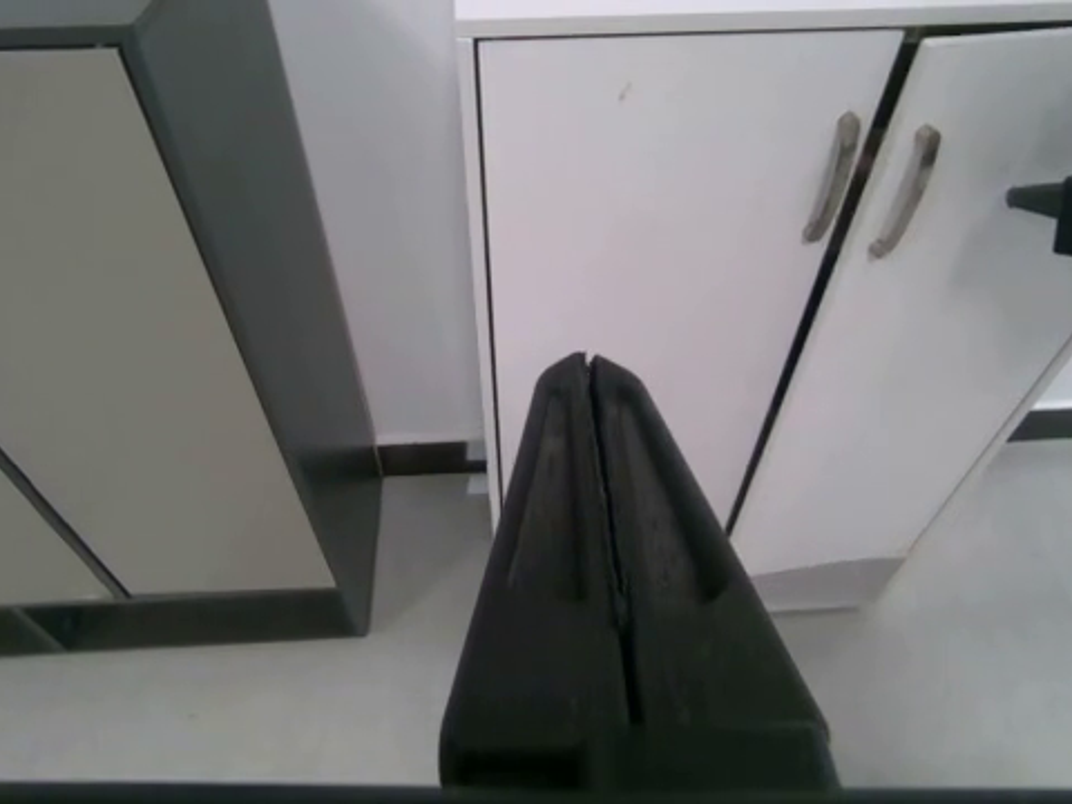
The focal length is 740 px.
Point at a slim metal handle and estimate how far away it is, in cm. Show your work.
Position in the image: (925, 137)
Edge pixels: (883, 255), (934, 129)
Size in pixels = sqrt((934 - 883)^2 + (255 - 129)^2) = 136 px
True size: about 9.7 cm
Distance = focal length * true size / size in pixels = 740 * 9.7 / 136 = 52.8 cm
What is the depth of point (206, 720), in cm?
96.4
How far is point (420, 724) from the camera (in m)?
0.962
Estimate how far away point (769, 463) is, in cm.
77.3
